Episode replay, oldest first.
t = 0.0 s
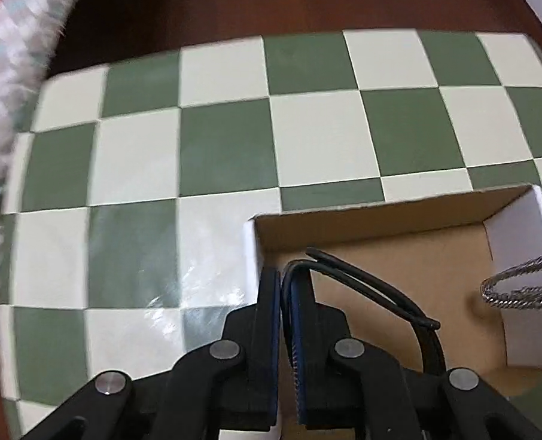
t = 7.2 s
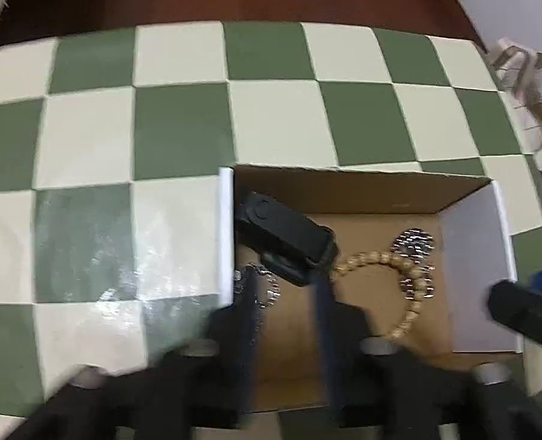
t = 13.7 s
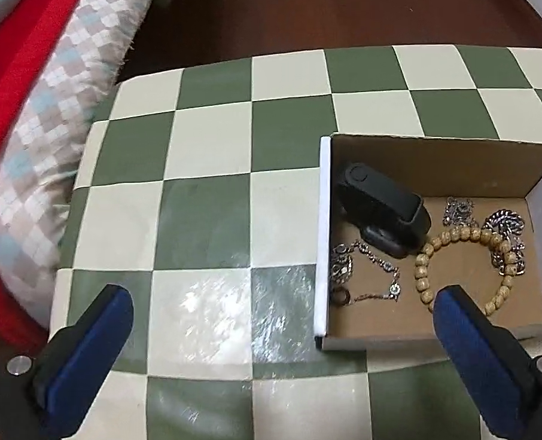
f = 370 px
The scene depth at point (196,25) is 1.088 m.
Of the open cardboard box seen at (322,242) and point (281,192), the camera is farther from point (281,192).
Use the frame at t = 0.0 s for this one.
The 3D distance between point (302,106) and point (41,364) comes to 0.288 m.
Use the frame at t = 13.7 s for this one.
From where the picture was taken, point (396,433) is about 0.195 m away.
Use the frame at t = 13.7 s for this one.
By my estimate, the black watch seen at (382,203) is 0.211 m from the camera.
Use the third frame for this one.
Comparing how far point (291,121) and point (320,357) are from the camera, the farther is point (291,121).
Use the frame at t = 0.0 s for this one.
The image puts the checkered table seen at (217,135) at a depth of 0.272 m.
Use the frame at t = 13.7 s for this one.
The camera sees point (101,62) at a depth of 0.413 m.
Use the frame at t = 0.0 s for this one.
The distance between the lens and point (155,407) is 0.067 m.
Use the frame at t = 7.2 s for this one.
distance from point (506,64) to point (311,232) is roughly 0.658 m
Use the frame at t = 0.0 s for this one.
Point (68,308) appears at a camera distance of 0.236 m.
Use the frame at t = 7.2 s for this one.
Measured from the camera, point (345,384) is 0.075 m away.
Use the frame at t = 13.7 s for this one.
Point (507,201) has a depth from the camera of 0.248 m.
